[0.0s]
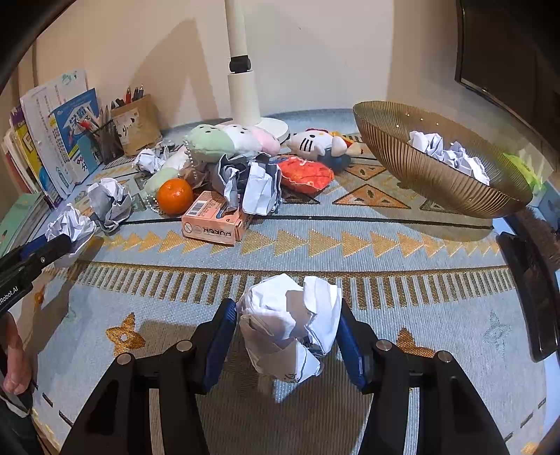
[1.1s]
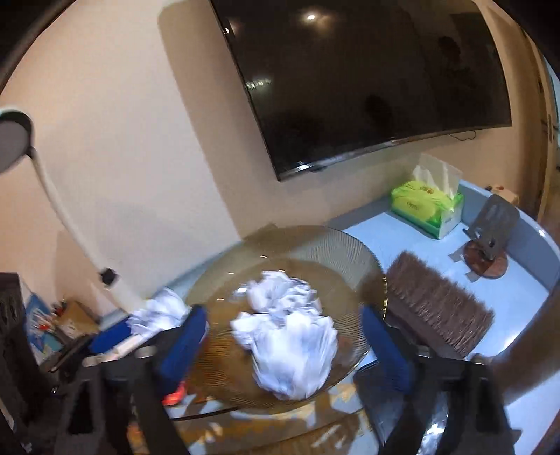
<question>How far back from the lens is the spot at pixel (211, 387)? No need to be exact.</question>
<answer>~19 centimetres</answer>
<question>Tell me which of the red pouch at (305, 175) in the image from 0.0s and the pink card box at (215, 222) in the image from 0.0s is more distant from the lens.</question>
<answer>the red pouch</answer>
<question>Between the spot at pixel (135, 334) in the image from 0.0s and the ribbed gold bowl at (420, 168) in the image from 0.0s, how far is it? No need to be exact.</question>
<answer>~26 centimetres</answer>
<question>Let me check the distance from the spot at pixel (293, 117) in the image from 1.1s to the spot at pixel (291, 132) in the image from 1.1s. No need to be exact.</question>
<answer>~2 centimetres</answer>
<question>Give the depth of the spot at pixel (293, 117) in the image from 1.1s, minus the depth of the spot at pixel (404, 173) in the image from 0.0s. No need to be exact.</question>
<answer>7 centimetres</answer>
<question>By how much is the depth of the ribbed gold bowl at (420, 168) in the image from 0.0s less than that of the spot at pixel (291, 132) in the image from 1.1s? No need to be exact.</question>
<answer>10 centimetres</answer>
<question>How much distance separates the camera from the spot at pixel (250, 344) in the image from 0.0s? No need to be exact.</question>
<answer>~10 centimetres</answer>
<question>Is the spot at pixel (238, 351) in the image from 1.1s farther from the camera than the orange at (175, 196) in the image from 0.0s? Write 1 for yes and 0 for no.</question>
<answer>1</answer>
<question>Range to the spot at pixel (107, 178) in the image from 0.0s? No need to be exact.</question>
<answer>~19 centimetres</answer>
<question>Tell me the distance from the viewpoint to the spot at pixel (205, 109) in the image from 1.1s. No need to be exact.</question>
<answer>~28 centimetres</answer>
